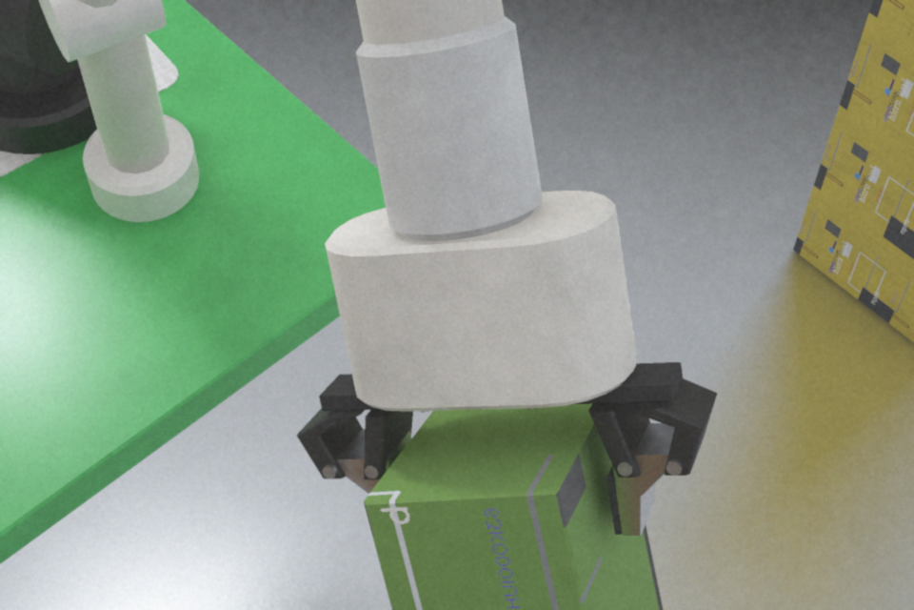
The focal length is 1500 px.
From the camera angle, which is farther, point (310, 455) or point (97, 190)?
point (97, 190)

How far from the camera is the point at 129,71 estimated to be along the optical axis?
0.89 m

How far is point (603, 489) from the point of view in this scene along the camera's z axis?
47.2cm

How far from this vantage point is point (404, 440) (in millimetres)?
492

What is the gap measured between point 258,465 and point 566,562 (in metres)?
1.50

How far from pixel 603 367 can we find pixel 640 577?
99mm

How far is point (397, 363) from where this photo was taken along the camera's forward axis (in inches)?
17.67

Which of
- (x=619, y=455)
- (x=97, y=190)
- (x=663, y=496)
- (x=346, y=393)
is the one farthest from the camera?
(x=663, y=496)

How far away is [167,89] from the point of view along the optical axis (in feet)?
3.43

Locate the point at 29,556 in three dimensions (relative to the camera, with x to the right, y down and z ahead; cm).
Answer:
(-52.4, 30.8, 183.7)

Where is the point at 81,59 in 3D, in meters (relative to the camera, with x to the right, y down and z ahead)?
(-0.220, -0.144, 0.879)

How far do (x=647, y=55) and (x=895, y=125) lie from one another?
0.59 metres

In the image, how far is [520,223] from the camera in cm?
43.8

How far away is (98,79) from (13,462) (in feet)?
0.76

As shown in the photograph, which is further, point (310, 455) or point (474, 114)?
point (310, 455)

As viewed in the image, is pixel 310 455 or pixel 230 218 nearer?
pixel 310 455

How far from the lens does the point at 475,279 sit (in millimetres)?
431

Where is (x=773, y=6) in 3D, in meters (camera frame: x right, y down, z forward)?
(0.504, -0.476, 2.387)

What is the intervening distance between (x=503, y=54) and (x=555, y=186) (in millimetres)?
1760

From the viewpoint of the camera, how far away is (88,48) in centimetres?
84.8

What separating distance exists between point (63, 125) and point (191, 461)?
98.1cm

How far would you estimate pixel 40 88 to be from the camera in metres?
0.99

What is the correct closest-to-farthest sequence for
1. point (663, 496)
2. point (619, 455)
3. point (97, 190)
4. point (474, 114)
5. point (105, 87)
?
point (474, 114) < point (619, 455) < point (105, 87) < point (97, 190) < point (663, 496)
